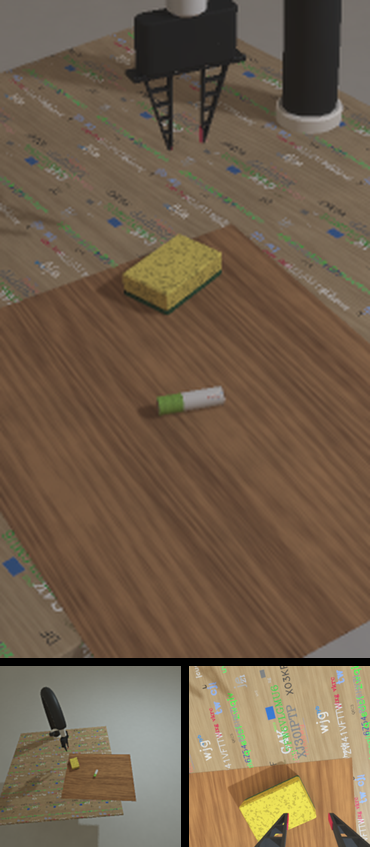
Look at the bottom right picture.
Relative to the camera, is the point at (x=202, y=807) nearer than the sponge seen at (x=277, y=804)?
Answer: no
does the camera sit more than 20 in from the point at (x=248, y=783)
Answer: no
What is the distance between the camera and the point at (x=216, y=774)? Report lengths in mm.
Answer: 323 mm
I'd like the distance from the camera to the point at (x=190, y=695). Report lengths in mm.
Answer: 307 mm
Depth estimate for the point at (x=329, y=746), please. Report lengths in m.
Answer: 0.295 m
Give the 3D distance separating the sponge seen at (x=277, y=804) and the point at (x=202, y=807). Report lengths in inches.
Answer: 5.2 in
